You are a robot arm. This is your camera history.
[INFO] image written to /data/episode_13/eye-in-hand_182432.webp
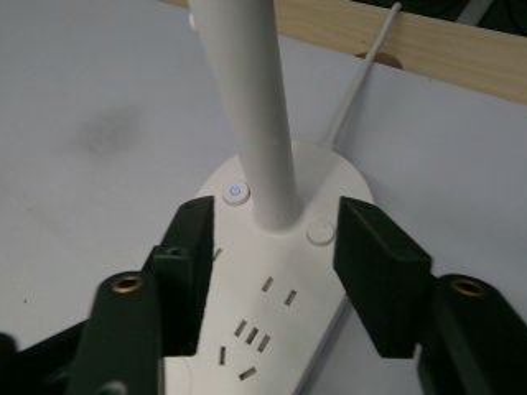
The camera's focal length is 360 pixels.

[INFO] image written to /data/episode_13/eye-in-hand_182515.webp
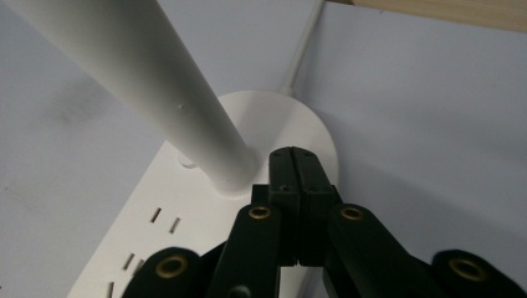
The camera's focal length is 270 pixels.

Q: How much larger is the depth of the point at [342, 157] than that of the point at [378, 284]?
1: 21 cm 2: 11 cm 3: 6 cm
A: 2
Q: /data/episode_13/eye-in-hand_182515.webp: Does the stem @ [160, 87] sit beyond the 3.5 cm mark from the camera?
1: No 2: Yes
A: 2
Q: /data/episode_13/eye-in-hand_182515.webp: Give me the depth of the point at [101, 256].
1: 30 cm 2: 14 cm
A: 2
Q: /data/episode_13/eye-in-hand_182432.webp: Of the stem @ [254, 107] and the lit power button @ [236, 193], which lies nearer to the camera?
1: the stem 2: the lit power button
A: 1
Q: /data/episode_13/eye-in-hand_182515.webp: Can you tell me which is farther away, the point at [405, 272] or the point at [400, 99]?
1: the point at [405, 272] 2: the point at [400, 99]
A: 2
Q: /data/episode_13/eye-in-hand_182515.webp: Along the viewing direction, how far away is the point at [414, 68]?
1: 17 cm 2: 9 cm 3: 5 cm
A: 1
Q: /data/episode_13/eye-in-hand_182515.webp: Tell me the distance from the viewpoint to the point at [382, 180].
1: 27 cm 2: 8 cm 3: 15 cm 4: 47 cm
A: 3
